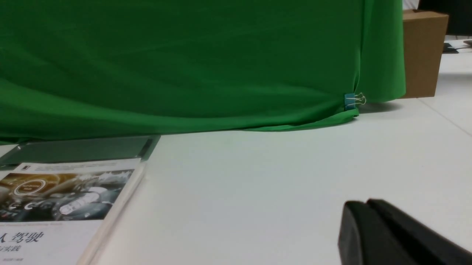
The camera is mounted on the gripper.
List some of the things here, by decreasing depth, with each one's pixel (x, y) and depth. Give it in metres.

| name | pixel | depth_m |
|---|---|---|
| green cloth | [69, 69] | 0.635 |
| cardboard box | [424, 31] | 0.625 |
| blue binder clip | [351, 100] | 0.611 |
| book | [63, 214] | 0.404 |

